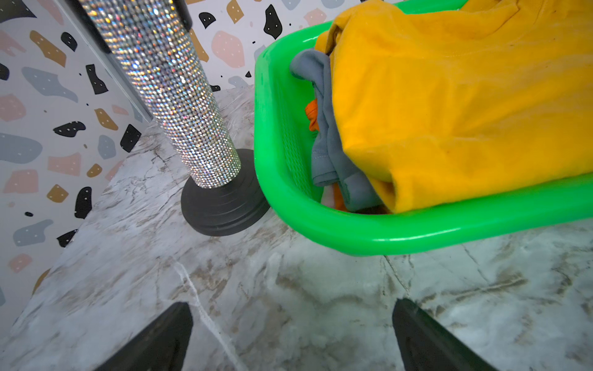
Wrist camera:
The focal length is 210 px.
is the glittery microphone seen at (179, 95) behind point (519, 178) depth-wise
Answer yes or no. Yes
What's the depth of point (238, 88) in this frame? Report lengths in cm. 41.0 centimetres
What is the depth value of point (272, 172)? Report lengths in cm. 11.6 centimetres
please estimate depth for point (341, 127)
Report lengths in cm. 14.5 centimetres
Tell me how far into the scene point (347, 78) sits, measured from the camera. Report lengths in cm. 16.2 centimetres
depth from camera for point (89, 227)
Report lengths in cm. 24.7 centimetres
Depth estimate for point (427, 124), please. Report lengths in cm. 13.3 centimetres
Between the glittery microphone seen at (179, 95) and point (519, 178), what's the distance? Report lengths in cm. 15.8 centimetres
